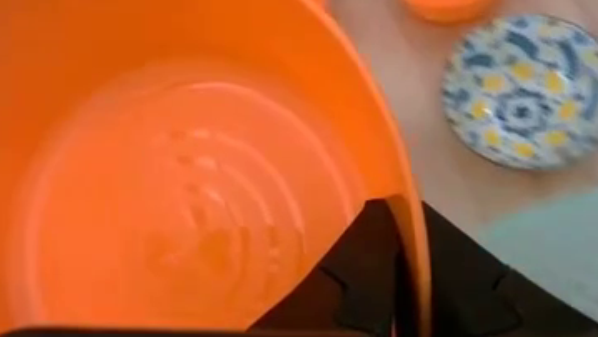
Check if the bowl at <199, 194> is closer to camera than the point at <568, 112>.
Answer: yes
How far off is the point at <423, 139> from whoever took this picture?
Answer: 17.6 inches, roughly.
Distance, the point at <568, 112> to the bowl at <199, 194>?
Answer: Just about 13.9 inches.
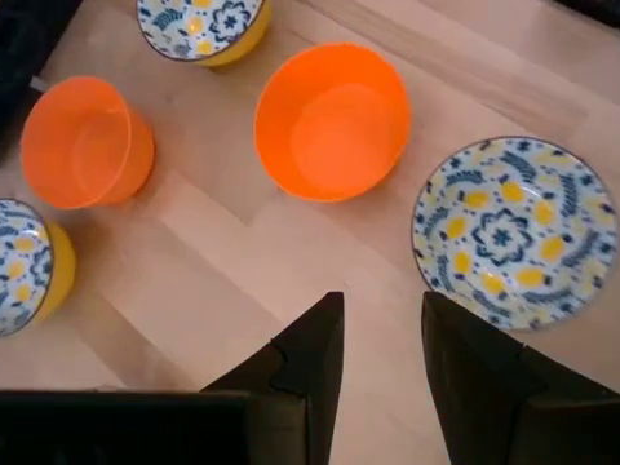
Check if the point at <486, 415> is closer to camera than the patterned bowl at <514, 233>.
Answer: yes
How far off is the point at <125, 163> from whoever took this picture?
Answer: 14.7 inches, roughly.
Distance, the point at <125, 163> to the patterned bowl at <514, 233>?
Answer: Just about 12.7 inches.
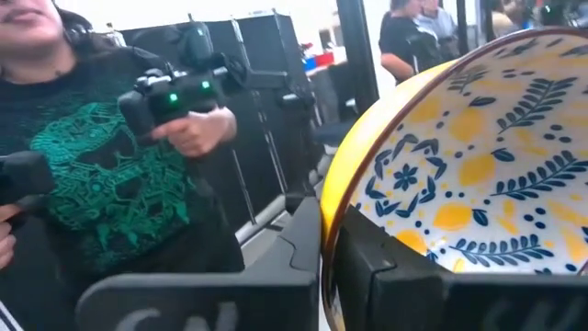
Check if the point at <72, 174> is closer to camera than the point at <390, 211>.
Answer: no
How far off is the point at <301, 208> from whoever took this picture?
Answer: 3.6 inches, roughly.
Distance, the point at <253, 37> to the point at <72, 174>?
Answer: Just about 71.8 inches.
